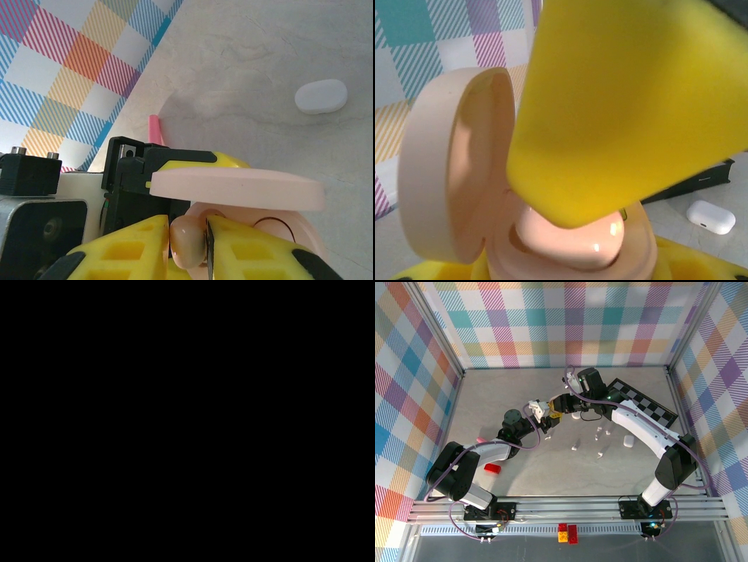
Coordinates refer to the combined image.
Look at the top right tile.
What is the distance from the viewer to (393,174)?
1.624ft

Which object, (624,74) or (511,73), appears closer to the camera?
(624,74)

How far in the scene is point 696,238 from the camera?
367 millimetres

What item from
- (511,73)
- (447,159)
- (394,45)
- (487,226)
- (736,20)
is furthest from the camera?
(511,73)

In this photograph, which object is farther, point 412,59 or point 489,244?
point 412,59

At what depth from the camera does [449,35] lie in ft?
1.792

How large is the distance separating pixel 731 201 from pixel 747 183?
0.222 ft

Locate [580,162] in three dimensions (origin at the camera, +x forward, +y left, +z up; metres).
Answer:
(0.037, -0.003, -0.003)

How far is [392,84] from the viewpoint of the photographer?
0.472 m

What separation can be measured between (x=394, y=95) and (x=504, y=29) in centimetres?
30.6

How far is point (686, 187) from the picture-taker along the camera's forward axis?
0.450 meters

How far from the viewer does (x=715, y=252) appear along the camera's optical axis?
0.344 meters

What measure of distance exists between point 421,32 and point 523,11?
0.973ft

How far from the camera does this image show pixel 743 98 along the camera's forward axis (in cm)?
2.6

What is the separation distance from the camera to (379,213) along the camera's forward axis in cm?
48.3

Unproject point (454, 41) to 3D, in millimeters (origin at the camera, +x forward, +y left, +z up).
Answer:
(559, 213, 197)

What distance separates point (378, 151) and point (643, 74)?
1.779ft

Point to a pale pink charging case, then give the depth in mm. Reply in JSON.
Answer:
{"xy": [573, 272], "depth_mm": 54}
